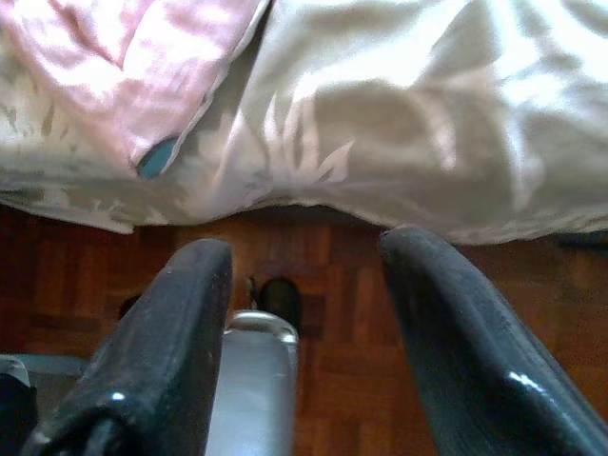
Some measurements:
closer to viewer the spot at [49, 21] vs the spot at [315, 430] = the spot at [49, 21]
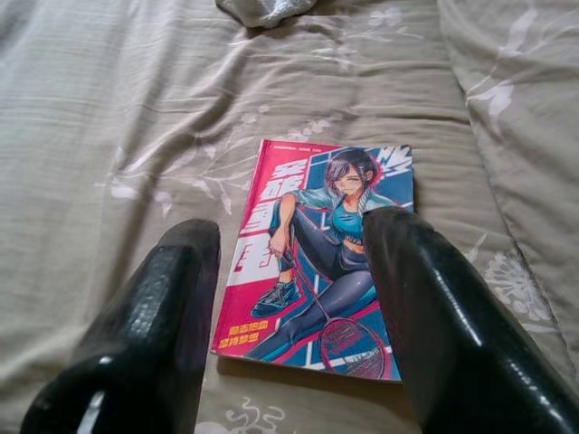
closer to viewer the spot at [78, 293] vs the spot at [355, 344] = the spot at [355, 344]
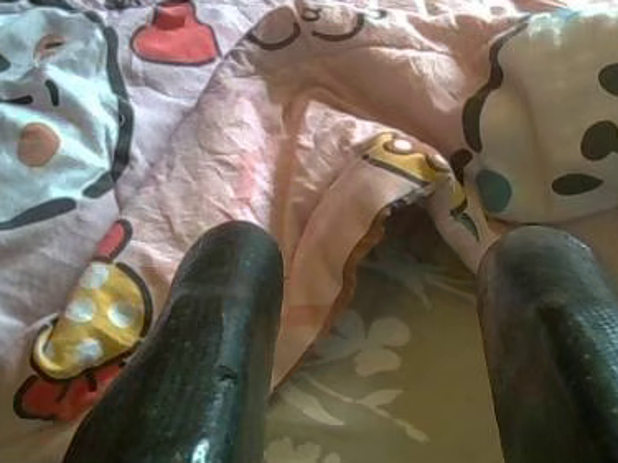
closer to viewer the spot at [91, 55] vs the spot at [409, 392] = the spot at [409, 392]
